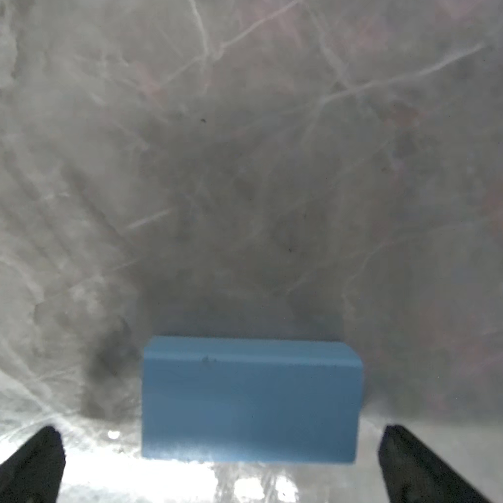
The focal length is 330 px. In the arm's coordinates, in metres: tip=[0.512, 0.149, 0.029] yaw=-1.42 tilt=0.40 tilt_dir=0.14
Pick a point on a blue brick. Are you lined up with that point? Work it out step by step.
Blue brick: pixel (250, 402)
Spot straight below the gripper: (207, 448)
Gap right in the image: about 0.012 m
Gap up in the image: about 0.015 m
Image right, in the arm's axes = (cos(yaw), sin(yaw)) = (cos(-1.42), sin(-1.42)) = (0.150, -0.989)
Image up, in the arm's axes = (-sin(yaw), cos(yaw)) = (0.989, 0.150)
Move = gap right * image right + gap up * image up = 0.012 * (0.150, -0.989) + 0.015 * (0.989, 0.150) = (0.017, -0.010) m
Goal = tip + move = (0.512, 0.149) + (0.017, -0.010) = (0.529, 0.139) m
Distance to move = sqrt(0.017^2 + (-0.010)^2) = 0.01972 m
Lined up (within 0.02 m)? 0.01972 < 0.02, so yes
